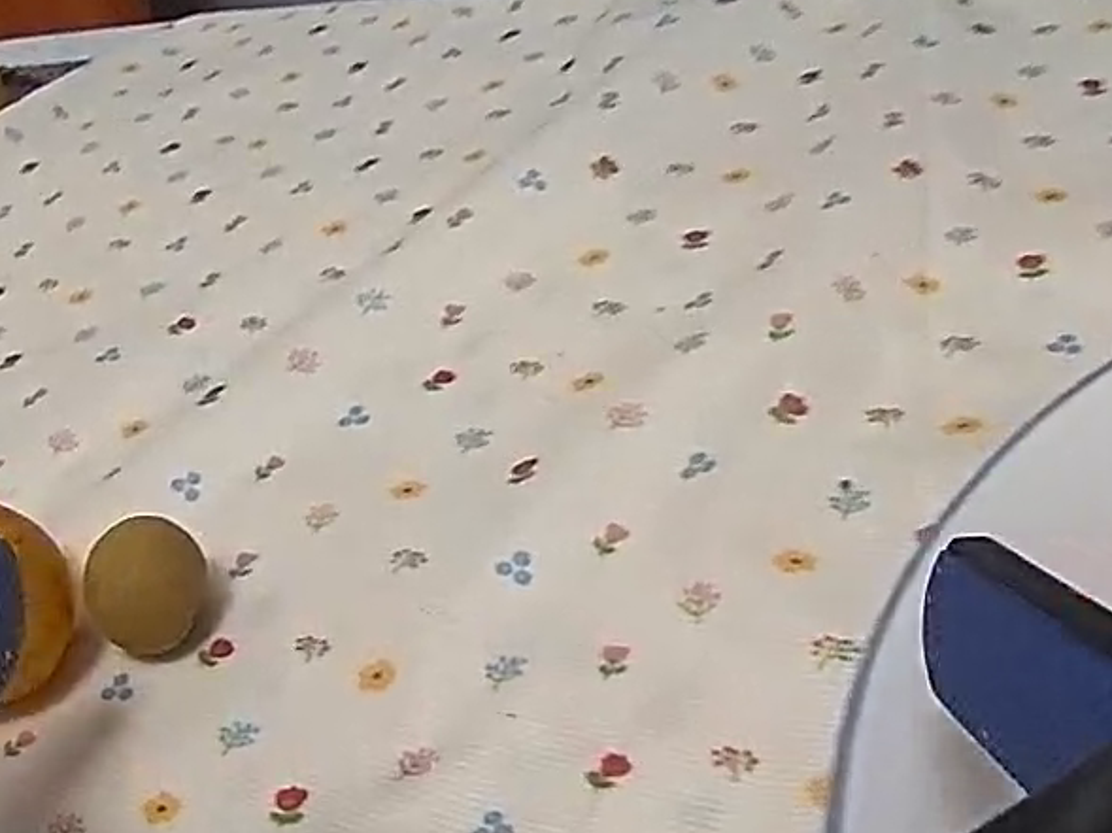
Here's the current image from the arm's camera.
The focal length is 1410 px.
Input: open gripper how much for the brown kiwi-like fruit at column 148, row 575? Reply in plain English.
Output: Roughly 0.026m.
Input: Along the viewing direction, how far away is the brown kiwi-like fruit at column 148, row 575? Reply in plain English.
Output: It's 0.264m away.
